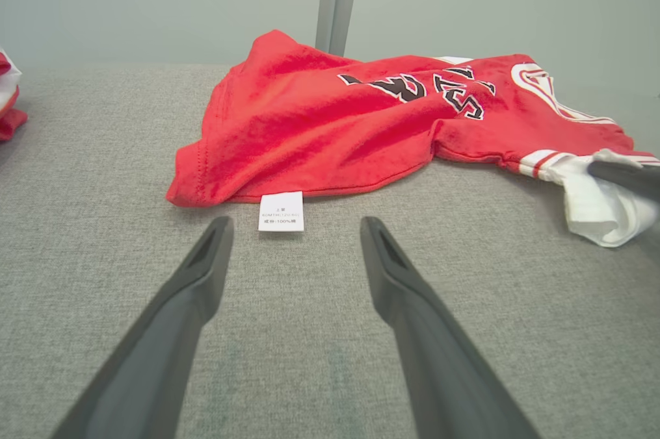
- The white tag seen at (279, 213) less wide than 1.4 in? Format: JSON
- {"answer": true}
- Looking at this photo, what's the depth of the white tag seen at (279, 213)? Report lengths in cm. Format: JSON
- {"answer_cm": 18.7}
